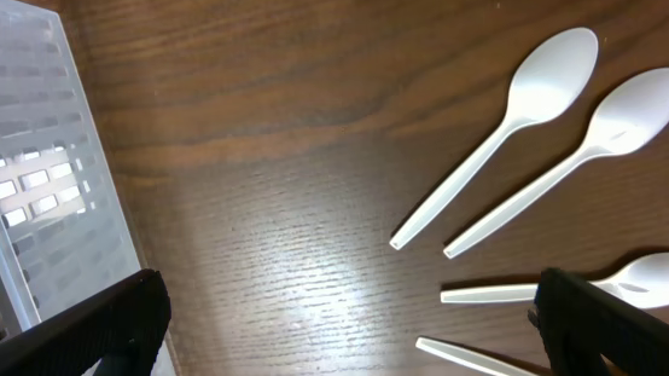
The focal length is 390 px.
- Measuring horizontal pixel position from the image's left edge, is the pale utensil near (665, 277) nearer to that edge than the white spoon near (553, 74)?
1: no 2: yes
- 1: no
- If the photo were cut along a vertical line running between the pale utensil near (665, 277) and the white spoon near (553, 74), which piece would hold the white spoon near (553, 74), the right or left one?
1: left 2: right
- 1: left
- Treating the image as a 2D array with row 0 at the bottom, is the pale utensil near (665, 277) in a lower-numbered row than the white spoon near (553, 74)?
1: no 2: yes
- 2: yes
